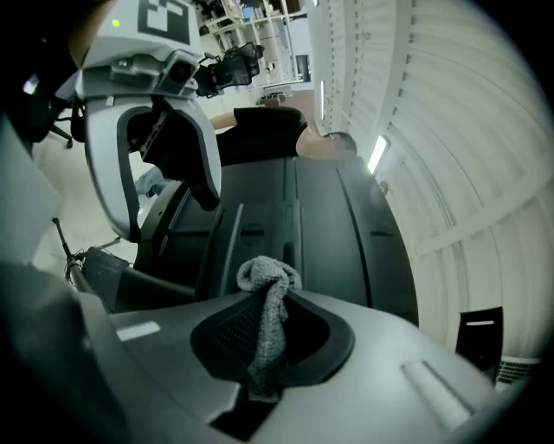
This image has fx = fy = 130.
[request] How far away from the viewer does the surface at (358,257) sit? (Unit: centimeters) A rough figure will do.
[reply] Around 20 centimeters.
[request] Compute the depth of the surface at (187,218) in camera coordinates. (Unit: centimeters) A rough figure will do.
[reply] Somewhere near 31 centimeters.
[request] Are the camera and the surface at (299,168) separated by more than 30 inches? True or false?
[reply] false
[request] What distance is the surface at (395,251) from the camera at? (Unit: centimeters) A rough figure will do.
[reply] The depth is 20 centimeters.
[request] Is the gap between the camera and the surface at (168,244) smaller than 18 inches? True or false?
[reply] true
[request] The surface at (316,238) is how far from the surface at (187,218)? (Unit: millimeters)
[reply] That's roughly 328 millimeters.
